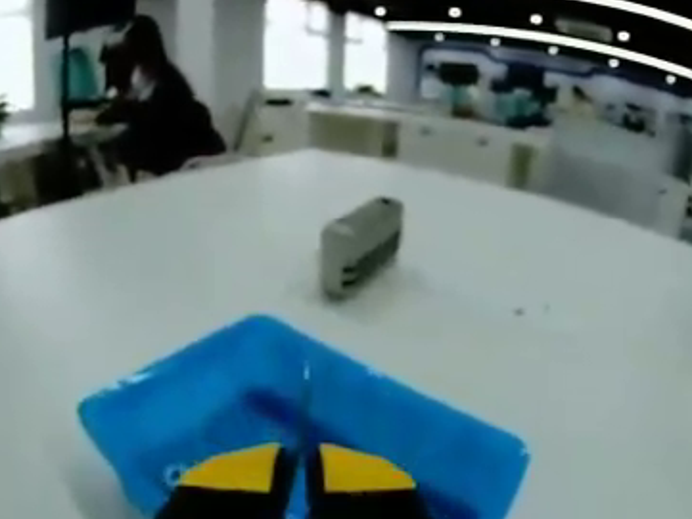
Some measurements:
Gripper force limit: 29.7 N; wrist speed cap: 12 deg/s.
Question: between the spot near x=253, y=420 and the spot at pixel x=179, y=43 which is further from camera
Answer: spot at pixel x=179, y=43

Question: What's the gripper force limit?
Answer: 29.7 N

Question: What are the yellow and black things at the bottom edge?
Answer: They look like the fingers of the gripper.

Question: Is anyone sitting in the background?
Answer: Yes, a person with dark hair is sitting at the left.

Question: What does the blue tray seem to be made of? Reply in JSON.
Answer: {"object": "blue tray", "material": "plastic"}

